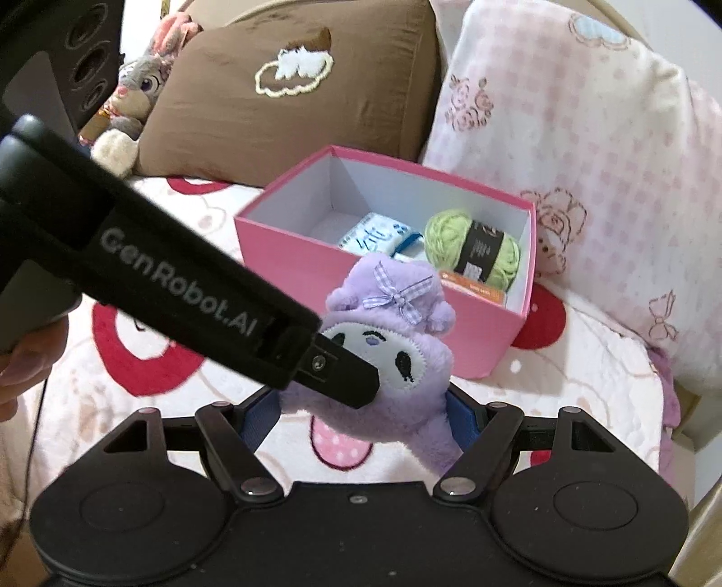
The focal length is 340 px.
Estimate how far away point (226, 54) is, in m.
0.457
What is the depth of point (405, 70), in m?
0.355
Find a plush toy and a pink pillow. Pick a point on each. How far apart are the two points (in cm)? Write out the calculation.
Plush toy: at (392, 316), depth ≈ 13.9 cm
Pink pillow: at (563, 135), depth ≈ 29.8 cm
Difference across the image ≈ 30.8 cm
Depth difference = 29.8 - 13.9 = 15.9 cm
Distance = sqrt(difference across the image^2 + depth difference^2) = sqrt(30.8^2 + 15.9^2) = 34.7 cm
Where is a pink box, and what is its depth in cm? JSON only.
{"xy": [289, 252], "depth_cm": 30.1}
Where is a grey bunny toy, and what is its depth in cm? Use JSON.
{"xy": [139, 86], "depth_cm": 52.8}
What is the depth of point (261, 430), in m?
0.109
